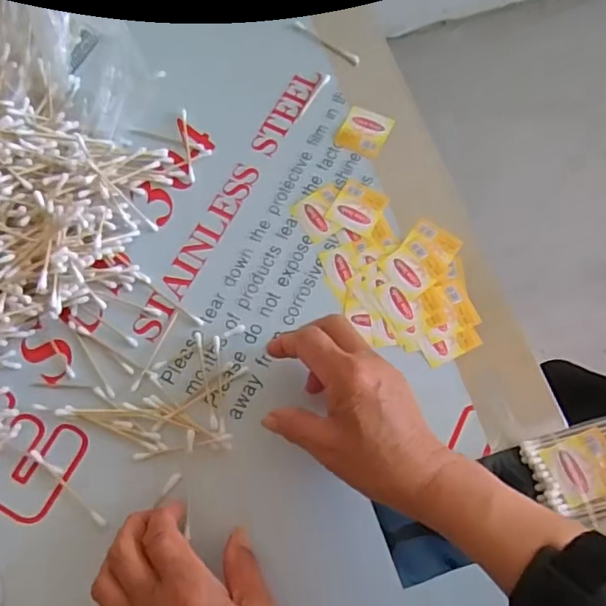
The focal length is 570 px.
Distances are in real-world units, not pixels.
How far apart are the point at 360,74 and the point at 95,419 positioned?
1.190 ft

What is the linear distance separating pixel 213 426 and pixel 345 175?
228 millimetres

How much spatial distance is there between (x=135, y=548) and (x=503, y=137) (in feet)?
2.89

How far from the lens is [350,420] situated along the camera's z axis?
12.86 inches

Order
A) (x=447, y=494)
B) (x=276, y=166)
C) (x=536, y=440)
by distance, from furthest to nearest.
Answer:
1. (x=276, y=166)
2. (x=536, y=440)
3. (x=447, y=494)

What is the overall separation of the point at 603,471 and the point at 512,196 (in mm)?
664

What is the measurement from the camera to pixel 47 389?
0.42 meters

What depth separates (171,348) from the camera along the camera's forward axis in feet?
1.40

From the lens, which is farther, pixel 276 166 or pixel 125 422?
pixel 276 166

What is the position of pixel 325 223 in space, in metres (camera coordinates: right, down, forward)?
(0.018, -0.063, 0.459)

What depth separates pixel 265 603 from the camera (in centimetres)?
32.9

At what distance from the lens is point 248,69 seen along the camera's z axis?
1.693ft

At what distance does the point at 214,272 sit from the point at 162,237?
0.05 meters

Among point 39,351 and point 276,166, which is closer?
point 39,351

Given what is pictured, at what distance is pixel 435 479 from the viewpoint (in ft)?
1.02

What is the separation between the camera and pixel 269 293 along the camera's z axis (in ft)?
1.45

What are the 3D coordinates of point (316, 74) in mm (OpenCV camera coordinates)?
(12, -204, 511)

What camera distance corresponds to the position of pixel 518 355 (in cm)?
42.1

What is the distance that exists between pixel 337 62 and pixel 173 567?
16.80 inches

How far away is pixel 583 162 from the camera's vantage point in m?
0.94

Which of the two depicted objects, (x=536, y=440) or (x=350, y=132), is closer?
(x=536, y=440)

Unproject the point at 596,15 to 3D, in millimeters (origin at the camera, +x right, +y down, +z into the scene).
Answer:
(570, -558, 1110)

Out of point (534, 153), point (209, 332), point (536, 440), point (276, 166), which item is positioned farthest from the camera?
point (534, 153)
